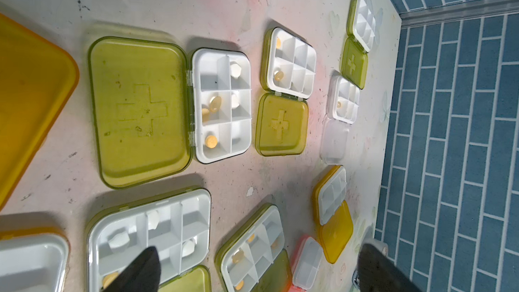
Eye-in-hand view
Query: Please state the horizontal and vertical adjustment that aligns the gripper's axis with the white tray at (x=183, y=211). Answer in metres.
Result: left 0.064 and down 0.071
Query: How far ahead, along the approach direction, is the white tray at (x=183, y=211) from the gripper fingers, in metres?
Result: 0.083
